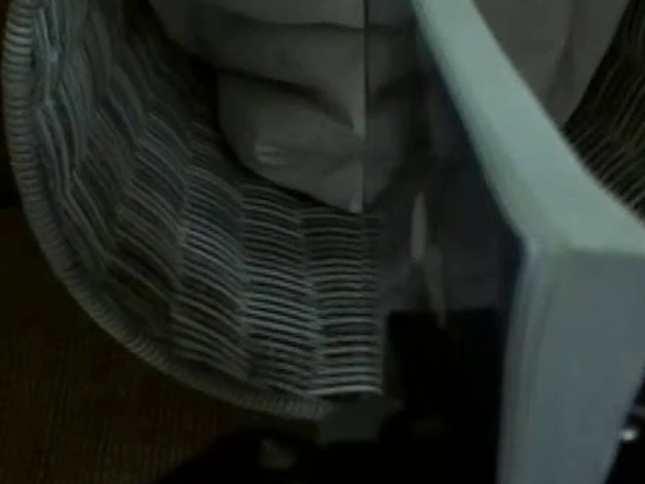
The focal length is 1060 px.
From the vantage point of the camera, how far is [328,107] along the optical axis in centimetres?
48.7

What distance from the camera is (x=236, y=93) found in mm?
529

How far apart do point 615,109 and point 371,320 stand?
0.467 ft

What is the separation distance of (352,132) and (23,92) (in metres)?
0.19

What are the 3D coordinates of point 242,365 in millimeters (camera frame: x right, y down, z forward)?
(-32, 49, 414)

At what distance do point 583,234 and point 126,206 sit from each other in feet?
1.12

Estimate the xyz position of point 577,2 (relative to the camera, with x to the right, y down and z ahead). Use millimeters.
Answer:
(107, -101, 460)

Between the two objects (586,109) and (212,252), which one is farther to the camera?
(586,109)

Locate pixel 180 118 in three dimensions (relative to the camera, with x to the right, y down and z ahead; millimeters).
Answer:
(-69, -60, 514)

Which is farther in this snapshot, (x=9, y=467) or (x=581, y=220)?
(x=9, y=467)

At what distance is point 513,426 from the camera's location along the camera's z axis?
11.1 cm

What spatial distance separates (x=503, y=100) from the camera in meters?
0.12

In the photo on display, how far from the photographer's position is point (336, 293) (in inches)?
18.57

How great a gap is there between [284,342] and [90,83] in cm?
13.1

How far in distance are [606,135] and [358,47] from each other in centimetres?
11.5

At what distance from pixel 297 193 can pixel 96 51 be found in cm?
13.1

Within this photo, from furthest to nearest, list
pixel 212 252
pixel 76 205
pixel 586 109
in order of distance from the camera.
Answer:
pixel 586 109 → pixel 212 252 → pixel 76 205

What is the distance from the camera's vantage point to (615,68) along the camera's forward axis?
0.48 m

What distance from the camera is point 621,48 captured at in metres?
0.48

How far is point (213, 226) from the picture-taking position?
471mm

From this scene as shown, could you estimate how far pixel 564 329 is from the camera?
0.10m

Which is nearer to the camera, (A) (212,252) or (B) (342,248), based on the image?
(A) (212,252)

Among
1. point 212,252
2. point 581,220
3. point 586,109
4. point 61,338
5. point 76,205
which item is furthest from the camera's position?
point 61,338
